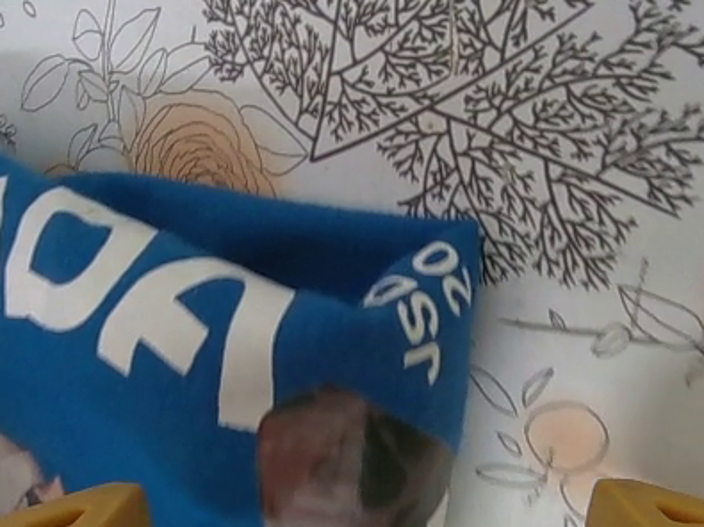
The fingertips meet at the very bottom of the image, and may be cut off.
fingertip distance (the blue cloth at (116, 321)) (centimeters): 5
